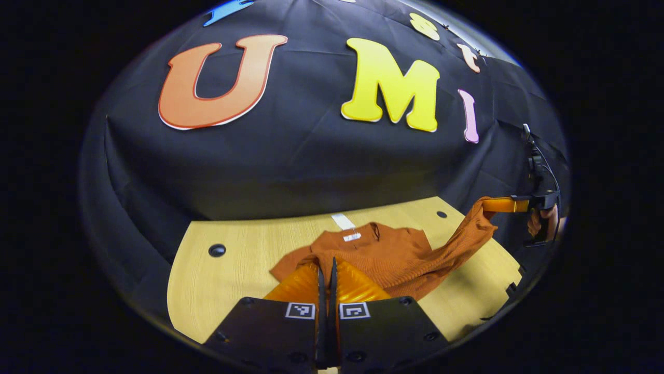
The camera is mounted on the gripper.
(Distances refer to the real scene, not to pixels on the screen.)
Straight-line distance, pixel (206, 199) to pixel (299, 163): 0.309m.
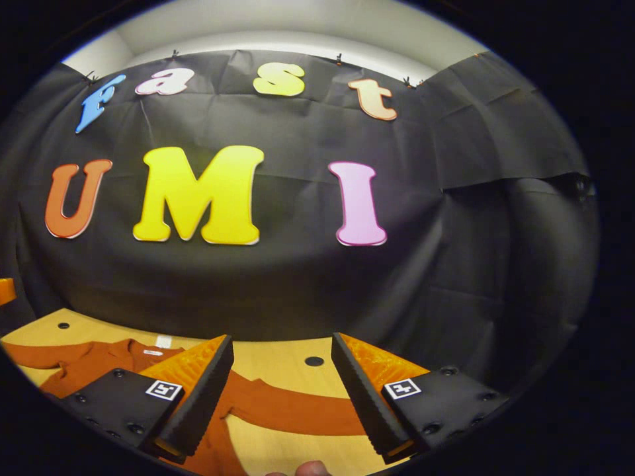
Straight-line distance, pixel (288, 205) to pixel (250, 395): 0.550m.
